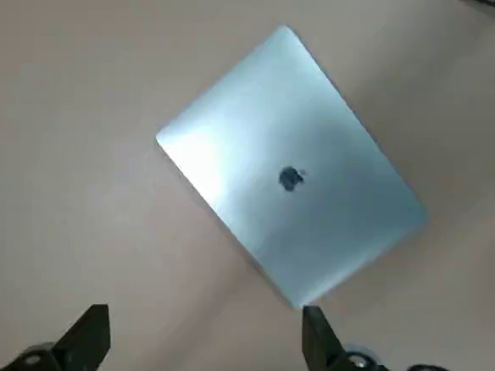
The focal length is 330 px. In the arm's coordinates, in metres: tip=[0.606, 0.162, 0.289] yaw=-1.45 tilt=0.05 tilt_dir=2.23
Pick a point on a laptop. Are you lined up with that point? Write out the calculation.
Laptop: at (291, 165)
Spot straight below the gripper: (232, 208)
Offset right in the image ≈ 0.076 m
Offset up in the image ≈ 0.057 m
Image right, in the arm's axes = (cos(yaw), sin(yaw)) = (cos(-1.45), sin(-1.45)) = (0.121, -0.993)
Image up, in the arm's axes = (-sin(yaw), cos(yaw)) = (0.993, 0.121)
Move = offset right × image right + offset up × image up = 0.076 × (0.121, -0.993) + 0.057 × (0.993, 0.121) = (0.066, -0.069) m
Target = tip + move = (0.606, 0.162) + (0.066, -0.069) = (0.672, 0.093) m
Length of the move = √(0.066² + (-0.069)²) = 0.095 m
Lined up (within 0.02 m)? 0.095 ≥ 0.02, so no
